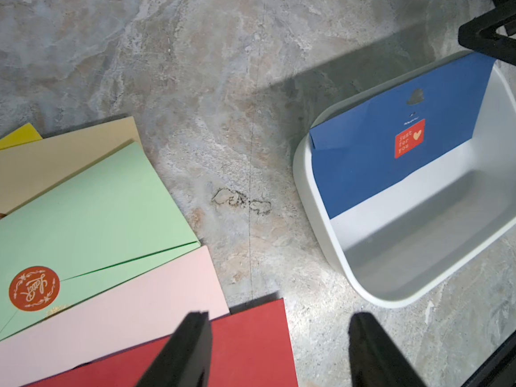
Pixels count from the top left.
**Question:** Is the blue envelope @ x=389, y=151 on the gripper's line, within 0.04 metres?
**Answer:** no

**Question:** Would moving the gripper 0.1 metres in its pointing direction leave it still before the blue envelope @ x=389, y=151?
**Answer:** yes

